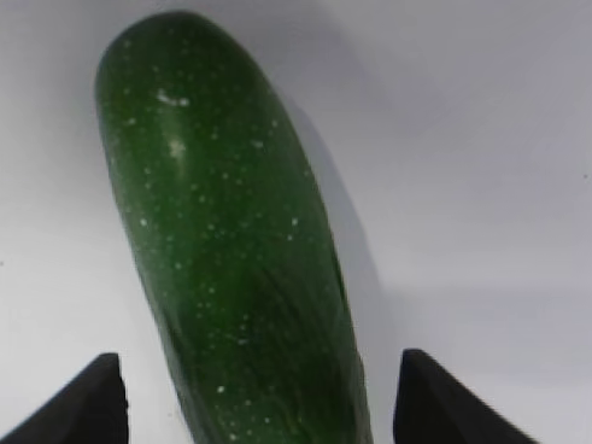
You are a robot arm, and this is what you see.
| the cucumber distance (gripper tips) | 2.0 cm |
